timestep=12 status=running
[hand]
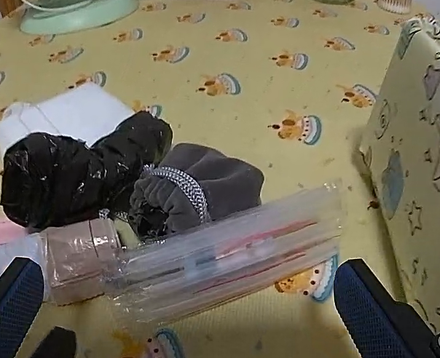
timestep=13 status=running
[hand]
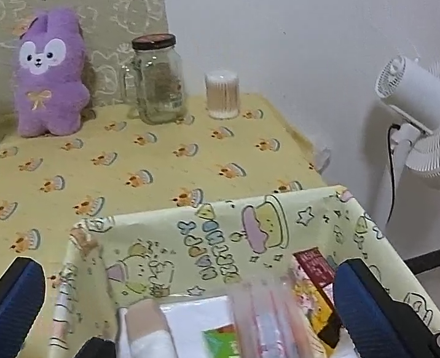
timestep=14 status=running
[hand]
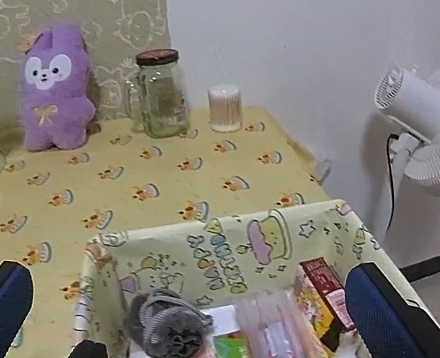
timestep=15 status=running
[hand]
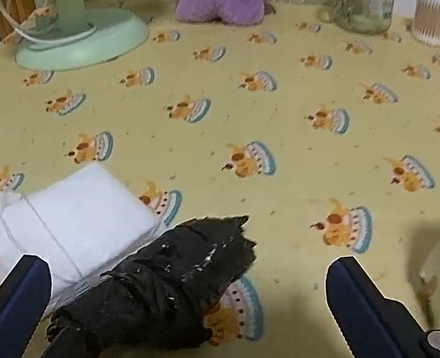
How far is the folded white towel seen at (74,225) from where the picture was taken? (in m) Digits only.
0.182
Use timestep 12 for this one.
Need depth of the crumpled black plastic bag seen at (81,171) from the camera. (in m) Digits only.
0.163
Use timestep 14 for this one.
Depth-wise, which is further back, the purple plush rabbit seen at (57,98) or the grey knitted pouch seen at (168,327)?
purple plush rabbit
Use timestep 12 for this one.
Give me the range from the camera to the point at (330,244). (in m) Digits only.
0.165
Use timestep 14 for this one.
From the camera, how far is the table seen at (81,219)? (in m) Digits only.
0.439
